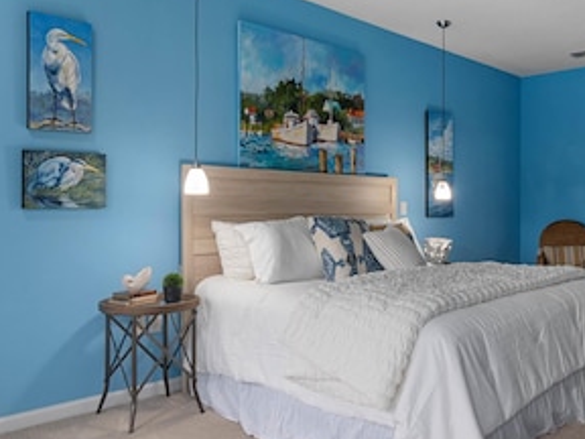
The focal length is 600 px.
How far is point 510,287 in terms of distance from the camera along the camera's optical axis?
296 cm

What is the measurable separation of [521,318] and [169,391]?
2.19 metres

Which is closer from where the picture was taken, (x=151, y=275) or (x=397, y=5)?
(x=151, y=275)

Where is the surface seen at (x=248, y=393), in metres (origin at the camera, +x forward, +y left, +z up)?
(3.19, 0.21, -0.91)

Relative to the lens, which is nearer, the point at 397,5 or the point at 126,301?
the point at 126,301

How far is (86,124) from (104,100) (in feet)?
0.65

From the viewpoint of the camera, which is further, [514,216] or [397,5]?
[514,216]

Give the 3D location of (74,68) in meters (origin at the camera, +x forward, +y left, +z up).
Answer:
(3.49, 1.12, 0.80)

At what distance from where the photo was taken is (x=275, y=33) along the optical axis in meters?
4.33

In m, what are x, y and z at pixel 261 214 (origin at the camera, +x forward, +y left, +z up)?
(4.20, 0.19, 0.03)

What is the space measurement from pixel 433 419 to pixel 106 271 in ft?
7.00

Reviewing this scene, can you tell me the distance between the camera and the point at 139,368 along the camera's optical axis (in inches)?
147

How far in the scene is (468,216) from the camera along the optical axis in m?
6.02

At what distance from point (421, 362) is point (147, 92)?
237 centimetres

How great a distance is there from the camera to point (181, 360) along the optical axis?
3779 mm

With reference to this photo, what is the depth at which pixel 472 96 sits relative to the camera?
6.09 m

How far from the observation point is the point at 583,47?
213 inches

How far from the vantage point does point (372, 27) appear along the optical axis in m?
5.08

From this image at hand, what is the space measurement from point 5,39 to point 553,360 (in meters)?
3.14

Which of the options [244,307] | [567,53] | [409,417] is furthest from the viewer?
[567,53]

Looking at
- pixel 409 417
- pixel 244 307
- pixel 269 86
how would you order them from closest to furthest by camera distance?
pixel 409 417 < pixel 244 307 < pixel 269 86

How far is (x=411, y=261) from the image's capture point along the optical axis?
12.8 feet

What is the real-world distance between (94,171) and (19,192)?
1.26 feet
